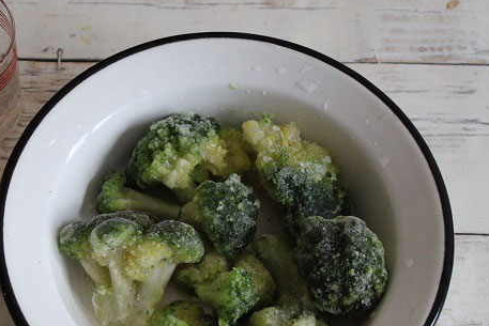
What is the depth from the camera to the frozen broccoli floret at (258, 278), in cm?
61.9
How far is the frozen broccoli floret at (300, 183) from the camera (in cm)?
62.5
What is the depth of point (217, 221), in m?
0.616
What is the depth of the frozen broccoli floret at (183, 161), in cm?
62.9
